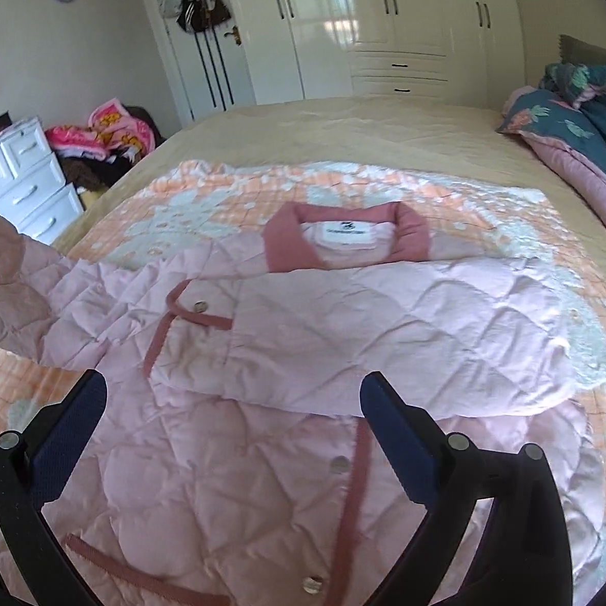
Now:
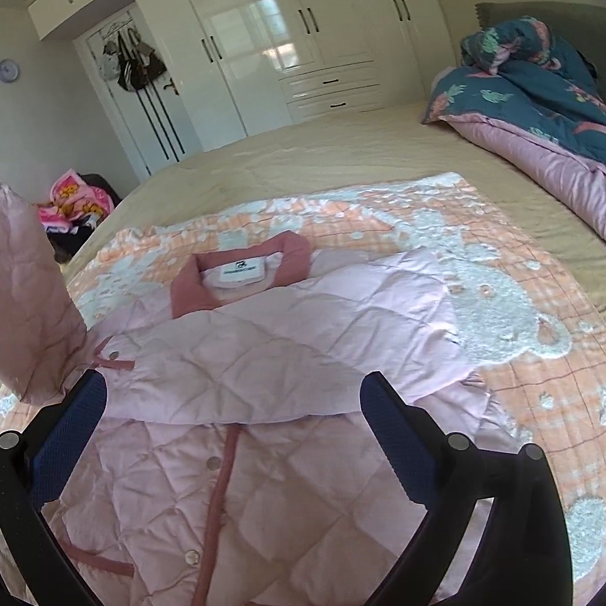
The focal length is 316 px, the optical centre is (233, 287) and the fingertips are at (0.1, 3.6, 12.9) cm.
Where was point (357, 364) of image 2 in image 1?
[500, 366]
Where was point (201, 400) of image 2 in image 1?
[336, 384]
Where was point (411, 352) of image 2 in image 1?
[543, 363]
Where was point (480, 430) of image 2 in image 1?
[582, 448]
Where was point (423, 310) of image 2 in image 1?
[550, 323]
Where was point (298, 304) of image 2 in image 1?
[437, 287]
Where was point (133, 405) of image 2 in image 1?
[235, 380]
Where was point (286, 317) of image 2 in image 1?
[424, 299]
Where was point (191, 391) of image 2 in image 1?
[323, 371]
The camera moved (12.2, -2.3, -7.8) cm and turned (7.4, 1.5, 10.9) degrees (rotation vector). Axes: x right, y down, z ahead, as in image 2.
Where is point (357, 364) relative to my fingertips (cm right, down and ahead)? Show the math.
Same point in image 1: (500, 366)
Lens distortion: too large to triangulate
Estimated depth ≈ 26.7 cm
Right of the camera ≈ 11.3 cm
Down from the camera ≈ 7.1 cm
From the fingertips = (right, down, depth) - fingertips = (11.3, 7.1, 26.7) - (0.1, 3.6, 12.9) = (11.2, 3.5, 13.8) cm
Would the fingertips close on that exact spot? no
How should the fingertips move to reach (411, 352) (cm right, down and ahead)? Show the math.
Same point in image 1: (543, 363)
Lens distortion: too large to triangulate
Estimated depth ≈ 25.0 cm
Right of the camera ≈ 16.2 cm
Down from the camera ≈ 5.9 cm
From the fingertips = (right, down, depth) - fingertips = (16.2, 5.9, 25.0) - (0.1, 3.6, 12.9) = (16.1, 2.3, 12.1) cm
Would the fingertips close on that exact spot? no
